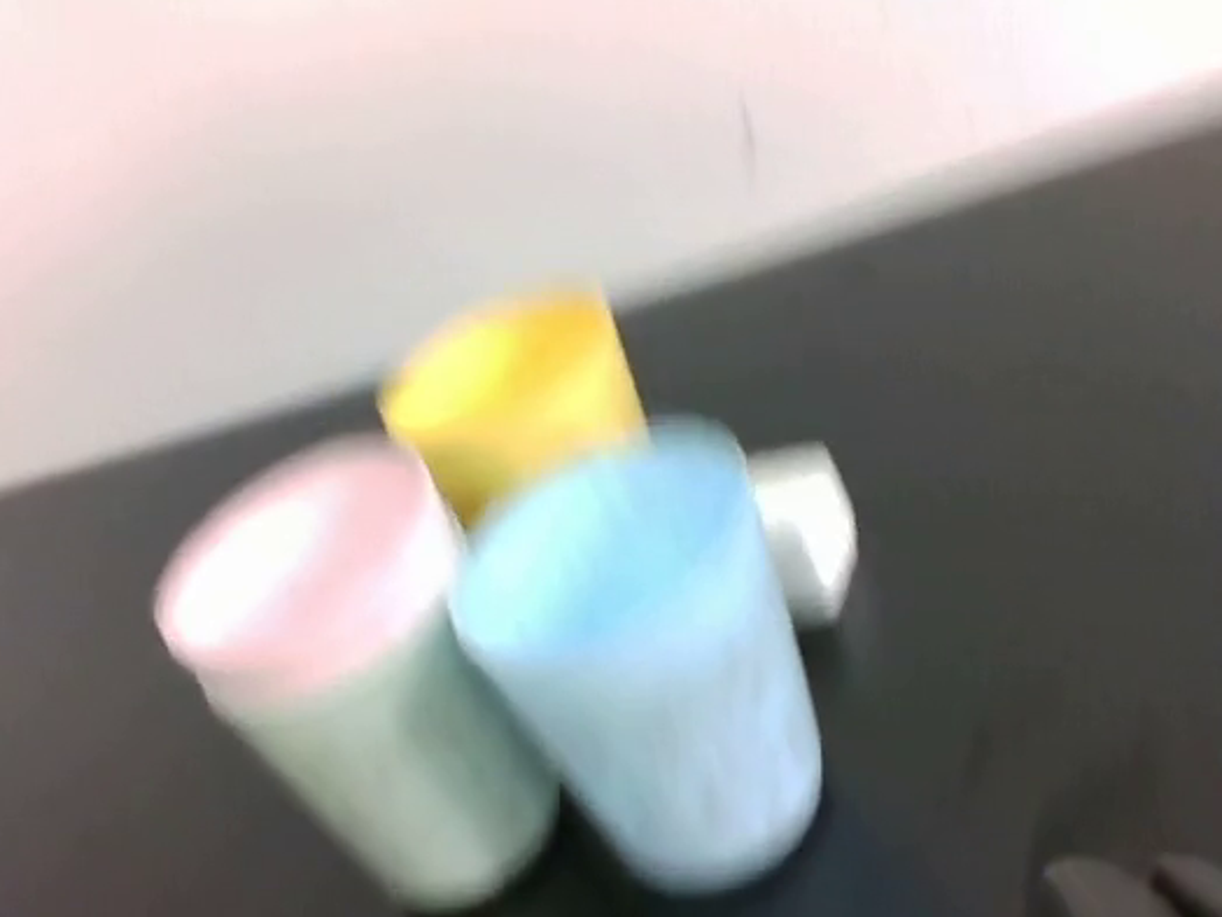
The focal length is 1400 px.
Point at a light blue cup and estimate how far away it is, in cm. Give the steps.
Position in the image: (616, 600)
Edge pixels: (578, 462), (695, 889)
Span in the image = √((695 - 578)² + (889 - 462)²) = 443 px
Actual span ≈ 10.9 cm
Depth = focal length × actual span / span in the image = 1400 × 10.9 / 443 = 34.4 cm
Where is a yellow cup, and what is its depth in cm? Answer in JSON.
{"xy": [539, 348], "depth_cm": 46.8}
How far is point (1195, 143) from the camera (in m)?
0.507
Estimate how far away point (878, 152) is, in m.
0.581
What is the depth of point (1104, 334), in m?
0.441
